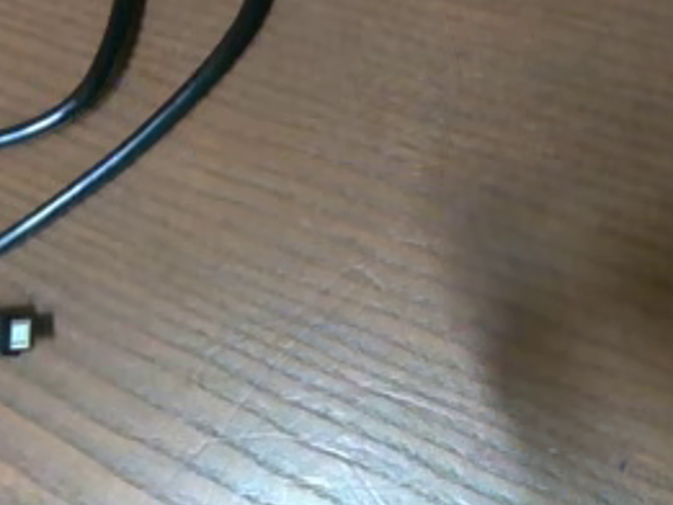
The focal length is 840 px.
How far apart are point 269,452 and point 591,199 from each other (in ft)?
0.291

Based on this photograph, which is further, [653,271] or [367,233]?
[367,233]

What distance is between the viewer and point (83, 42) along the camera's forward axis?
21.6 cm

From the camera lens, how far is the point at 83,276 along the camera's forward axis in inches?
8.19

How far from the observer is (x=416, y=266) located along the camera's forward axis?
180 millimetres

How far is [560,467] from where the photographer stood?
0.164m

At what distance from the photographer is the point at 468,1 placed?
183mm

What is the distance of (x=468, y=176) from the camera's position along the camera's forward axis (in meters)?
0.178

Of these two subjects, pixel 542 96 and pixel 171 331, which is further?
pixel 171 331

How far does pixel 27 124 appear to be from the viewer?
21.5 centimetres

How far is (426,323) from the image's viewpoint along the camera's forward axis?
6.99 inches

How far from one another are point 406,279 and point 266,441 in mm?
48

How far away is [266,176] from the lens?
19.5cm

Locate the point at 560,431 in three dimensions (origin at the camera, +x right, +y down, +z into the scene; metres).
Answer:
(0.046, 0.037, 0.165)

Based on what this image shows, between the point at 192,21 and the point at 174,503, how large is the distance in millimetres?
112

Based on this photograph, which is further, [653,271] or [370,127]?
[370,127]

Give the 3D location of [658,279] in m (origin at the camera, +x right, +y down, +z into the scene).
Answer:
(0.065, 0.005, 0.162)

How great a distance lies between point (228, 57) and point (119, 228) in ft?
0.156

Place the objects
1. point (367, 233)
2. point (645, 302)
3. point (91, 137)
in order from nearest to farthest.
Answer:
point (645, 302), point (367, 233), point (91, 137)

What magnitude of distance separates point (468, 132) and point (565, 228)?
0.030 meters

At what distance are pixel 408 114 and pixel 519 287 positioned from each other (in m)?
0.045

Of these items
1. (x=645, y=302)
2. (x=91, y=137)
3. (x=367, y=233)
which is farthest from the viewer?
(x=91, y=137)

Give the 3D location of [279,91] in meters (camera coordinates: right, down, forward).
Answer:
(-0.012, -0.037, 0.196)
